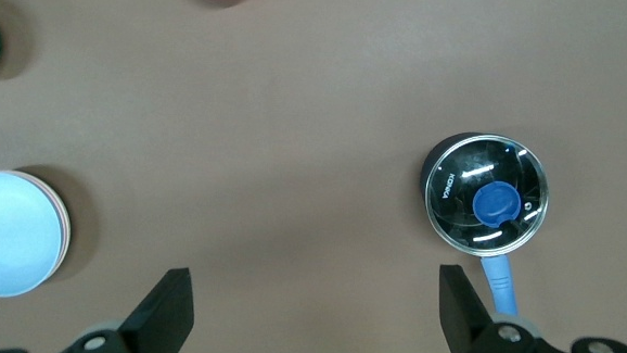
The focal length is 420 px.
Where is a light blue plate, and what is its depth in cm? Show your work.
Pixel: (27, 222)
Endpoints: (28, 181), (28, 290)
Span in pixels = 290 − 181 = 109 px
Physical span ≈ 17.2 cm
Depth = focal length × physical span / span in pixels = 420 × 17.2 / 109 = 66.3 cm
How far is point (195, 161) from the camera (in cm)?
68.1
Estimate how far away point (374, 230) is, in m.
0.675
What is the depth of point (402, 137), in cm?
66.3
